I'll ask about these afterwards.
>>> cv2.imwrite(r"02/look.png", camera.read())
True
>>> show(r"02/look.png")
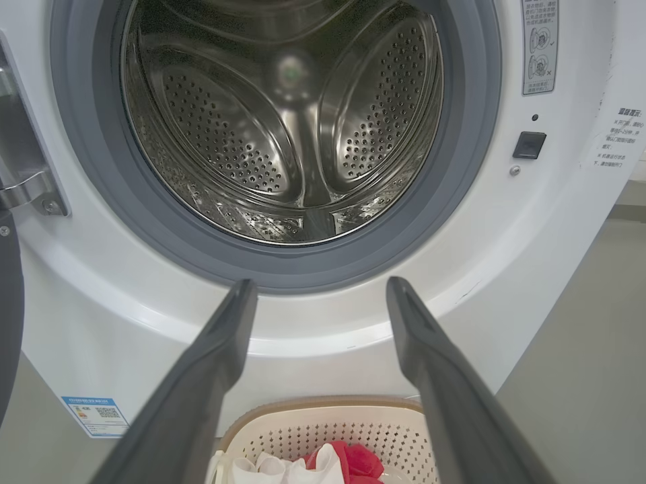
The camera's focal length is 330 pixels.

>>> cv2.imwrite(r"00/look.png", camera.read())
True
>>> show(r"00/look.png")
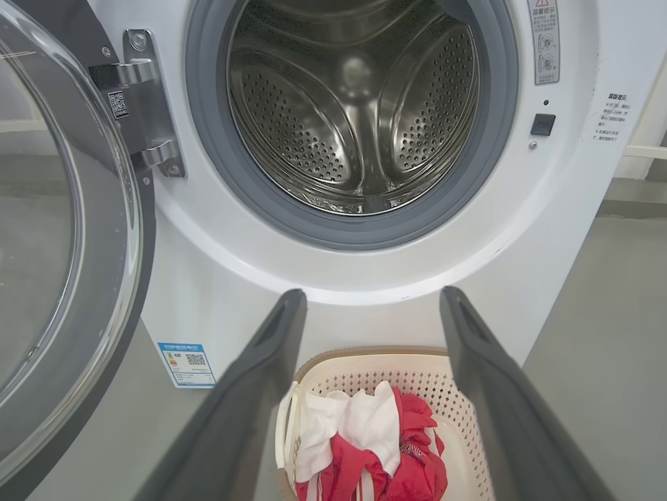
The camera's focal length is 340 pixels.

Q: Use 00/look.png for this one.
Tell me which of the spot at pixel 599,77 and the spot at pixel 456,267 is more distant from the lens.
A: The spot at pixel 456,267 is farther.
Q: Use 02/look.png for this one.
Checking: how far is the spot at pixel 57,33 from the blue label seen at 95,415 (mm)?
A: Close to 473 mm.
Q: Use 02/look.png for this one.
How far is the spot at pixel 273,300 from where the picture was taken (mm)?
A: I'd estimate 398 mm.
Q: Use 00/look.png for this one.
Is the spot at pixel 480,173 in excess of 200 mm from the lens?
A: Yes.
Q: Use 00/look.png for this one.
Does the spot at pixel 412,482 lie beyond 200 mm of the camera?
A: Yes.
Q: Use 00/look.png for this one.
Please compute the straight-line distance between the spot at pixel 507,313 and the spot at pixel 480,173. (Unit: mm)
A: I get 258 mm.
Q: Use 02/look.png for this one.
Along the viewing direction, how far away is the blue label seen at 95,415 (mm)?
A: The blue label seen at 95,415 sits about 442 mm away.
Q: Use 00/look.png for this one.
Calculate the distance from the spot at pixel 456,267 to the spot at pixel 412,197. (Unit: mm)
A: Close to 129 mm.
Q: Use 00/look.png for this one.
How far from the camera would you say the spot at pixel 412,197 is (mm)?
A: Depth: 493 mm.
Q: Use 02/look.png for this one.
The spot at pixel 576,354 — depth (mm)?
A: 786 mm.
